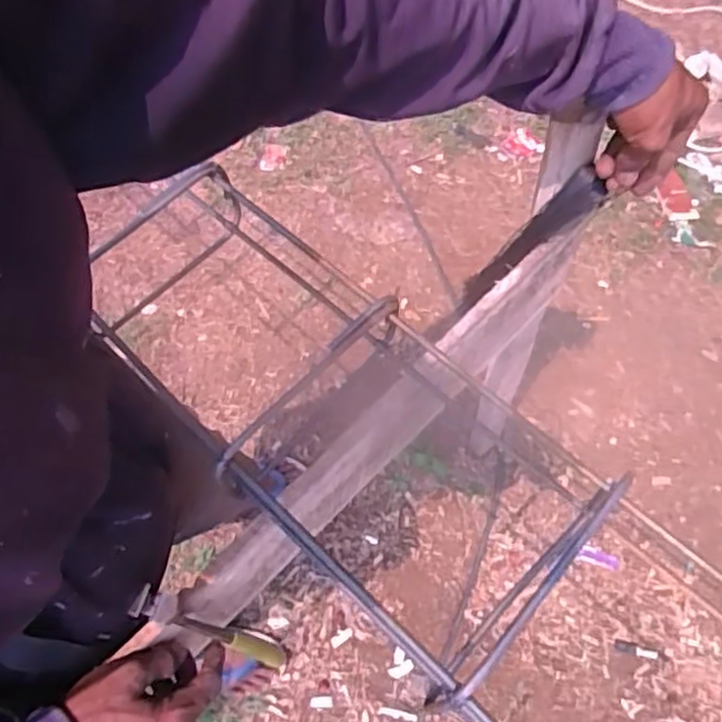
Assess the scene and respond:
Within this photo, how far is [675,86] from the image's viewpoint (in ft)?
1.557

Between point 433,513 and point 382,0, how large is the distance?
1127mm

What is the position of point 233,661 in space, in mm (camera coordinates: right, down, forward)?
(-229, 537, 1256)

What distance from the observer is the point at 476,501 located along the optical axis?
139.2 cm

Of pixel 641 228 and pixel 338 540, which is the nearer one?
pixel 338 540

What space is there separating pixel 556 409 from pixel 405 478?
370 millimetres

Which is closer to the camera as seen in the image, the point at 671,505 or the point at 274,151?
the point at 671,505

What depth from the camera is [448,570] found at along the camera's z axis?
4.407 ft

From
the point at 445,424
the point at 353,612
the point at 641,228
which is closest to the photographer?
the point at 353,612

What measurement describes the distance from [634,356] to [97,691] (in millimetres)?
1375

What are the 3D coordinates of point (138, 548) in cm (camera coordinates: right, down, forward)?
(-16.1, 13.4, 50.2)

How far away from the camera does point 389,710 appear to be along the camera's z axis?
123.6 cm

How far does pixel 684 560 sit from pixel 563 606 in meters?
0.270

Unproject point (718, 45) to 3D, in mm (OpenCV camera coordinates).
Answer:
(1093, -967, 2082)

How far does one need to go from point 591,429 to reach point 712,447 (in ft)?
0.819

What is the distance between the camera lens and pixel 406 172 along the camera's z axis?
1.795 meters

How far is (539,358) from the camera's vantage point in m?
1.568

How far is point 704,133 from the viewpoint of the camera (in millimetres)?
1855

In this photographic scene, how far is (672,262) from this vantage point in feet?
5.548

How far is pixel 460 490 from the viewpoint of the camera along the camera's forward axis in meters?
1.395

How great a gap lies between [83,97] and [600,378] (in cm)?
139.9

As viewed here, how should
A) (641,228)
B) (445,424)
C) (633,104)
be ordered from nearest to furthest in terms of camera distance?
(633,104) → (445,424) → (641,228)

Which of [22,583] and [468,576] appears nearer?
[22,583]
